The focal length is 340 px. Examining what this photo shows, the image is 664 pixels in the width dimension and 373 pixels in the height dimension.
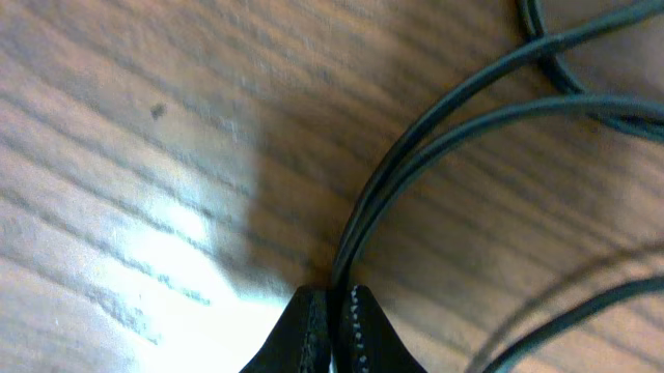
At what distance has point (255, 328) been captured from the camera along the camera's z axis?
9.8 cm

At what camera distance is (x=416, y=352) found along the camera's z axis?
10.4 cm

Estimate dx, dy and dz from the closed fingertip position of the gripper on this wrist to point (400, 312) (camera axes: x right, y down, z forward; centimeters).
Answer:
(2.1, 0.4, 0.5)

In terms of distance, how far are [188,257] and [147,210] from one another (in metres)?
0.016

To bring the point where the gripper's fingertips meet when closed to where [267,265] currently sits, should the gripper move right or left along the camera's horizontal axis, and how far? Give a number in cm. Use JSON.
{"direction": "left", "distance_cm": 1.8}

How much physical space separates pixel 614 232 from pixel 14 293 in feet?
0.560

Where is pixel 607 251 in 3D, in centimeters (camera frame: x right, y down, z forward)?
(8.2, 1.9, 10.0)

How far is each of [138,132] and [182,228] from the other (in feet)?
0.088

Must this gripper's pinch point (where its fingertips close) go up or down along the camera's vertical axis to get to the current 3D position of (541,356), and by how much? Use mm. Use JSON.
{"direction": "down", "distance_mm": 21}

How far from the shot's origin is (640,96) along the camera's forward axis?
0.089 metres

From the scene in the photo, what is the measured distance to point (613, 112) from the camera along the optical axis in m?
0.088

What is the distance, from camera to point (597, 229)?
9.8 centimetres

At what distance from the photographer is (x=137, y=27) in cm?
7.8

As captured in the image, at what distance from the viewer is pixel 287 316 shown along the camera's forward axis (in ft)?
0.241

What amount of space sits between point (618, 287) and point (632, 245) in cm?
1.4

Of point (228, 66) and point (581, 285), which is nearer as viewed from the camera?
point (228, 66)

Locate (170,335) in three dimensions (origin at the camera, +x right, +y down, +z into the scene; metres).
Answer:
(-0.048, 0.043, 0.097)

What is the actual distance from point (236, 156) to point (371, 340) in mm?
54

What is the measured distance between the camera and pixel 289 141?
0.086 m

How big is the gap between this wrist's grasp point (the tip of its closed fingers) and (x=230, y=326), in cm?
3.0

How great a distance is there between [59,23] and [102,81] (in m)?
0.015

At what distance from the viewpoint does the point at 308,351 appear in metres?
0.068

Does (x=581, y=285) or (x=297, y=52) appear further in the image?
(x=581, y=285)

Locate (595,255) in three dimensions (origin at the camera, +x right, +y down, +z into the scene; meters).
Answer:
(0.078, 0.020, 0.100)
